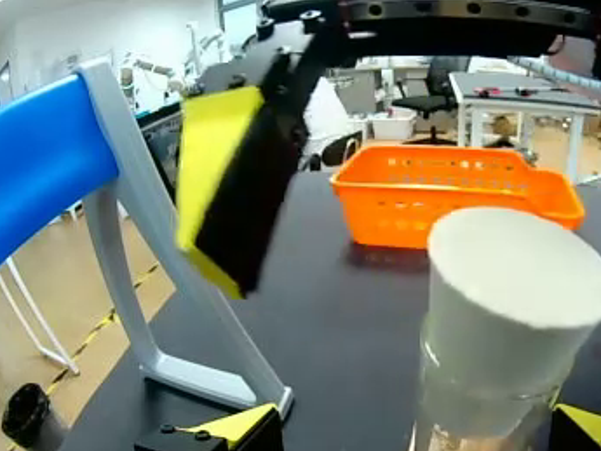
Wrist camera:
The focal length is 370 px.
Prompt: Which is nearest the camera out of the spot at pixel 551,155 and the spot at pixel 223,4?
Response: spot at pixel 551,155

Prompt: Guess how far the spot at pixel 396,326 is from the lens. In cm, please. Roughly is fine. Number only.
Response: 32

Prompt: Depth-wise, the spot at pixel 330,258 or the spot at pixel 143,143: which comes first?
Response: spot at pixel 143,143

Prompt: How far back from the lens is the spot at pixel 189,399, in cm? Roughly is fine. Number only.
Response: 30

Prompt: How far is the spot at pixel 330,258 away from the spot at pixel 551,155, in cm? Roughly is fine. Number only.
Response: 321

